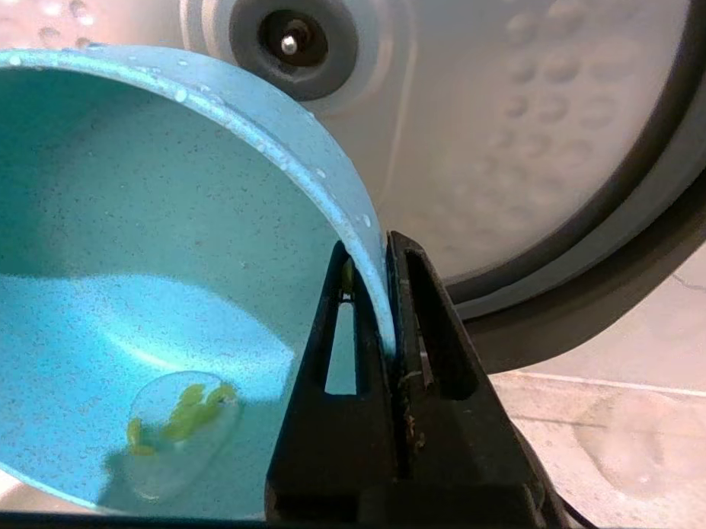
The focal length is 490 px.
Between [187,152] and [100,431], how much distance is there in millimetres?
94

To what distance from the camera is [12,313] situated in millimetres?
151

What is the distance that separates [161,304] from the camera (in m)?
0.17

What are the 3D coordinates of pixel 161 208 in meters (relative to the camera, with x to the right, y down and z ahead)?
(-0.063, -0.018, 0.160)

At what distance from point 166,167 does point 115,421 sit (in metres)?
0.09

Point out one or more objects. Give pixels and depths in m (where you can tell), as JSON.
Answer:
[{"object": "bowl", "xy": [70, 298], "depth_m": 0.165}, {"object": "dimpled silver underside", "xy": [528, 109]}]

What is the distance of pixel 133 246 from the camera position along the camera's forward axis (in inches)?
6.53

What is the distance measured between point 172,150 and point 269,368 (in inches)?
3.23

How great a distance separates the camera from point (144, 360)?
0.572 ft

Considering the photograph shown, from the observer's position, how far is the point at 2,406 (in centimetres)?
14.2

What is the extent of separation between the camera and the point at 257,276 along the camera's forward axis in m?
0.17

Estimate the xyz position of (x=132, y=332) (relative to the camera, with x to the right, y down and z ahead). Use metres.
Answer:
(-0.080, 0.025, 0.174)

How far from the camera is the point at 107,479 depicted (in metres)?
0.15

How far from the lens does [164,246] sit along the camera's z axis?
0.17m

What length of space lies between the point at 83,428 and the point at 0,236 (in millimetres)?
65
